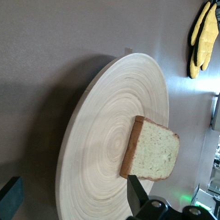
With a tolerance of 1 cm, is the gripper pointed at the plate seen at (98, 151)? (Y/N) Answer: N
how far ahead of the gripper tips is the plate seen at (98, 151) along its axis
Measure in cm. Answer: About 10.6 cm
